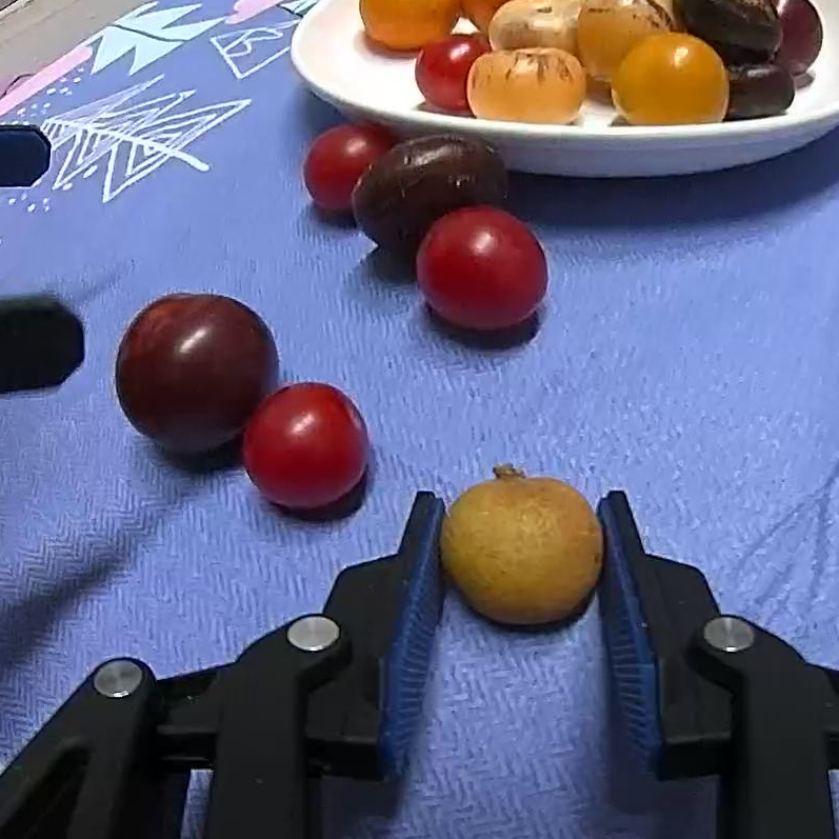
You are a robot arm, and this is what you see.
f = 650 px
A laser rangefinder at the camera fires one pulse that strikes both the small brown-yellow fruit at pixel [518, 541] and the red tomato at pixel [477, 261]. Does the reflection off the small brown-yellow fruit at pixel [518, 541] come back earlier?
Yes
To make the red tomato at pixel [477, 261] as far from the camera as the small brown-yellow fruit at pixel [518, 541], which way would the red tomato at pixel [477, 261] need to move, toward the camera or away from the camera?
Toward the camera
